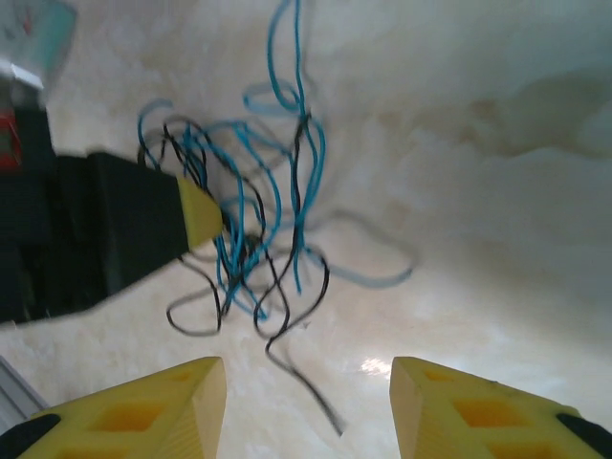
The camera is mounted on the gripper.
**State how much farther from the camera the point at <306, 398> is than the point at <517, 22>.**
The point at <306, 398> sits 56 millimetres further back.

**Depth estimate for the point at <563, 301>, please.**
Looks like 123 millimetres.

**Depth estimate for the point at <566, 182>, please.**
Roughly 121 millimetres.

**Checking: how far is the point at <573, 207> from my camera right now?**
It's roughly 121 millimetres from the lens.

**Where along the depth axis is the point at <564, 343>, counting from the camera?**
Its depth is about 123 millimetres.

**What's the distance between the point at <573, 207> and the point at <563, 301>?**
roughly 31 millimetres

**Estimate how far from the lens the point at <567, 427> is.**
The depth is 60 millimetres.

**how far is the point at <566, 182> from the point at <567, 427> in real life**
I'd say 89 millimetres.

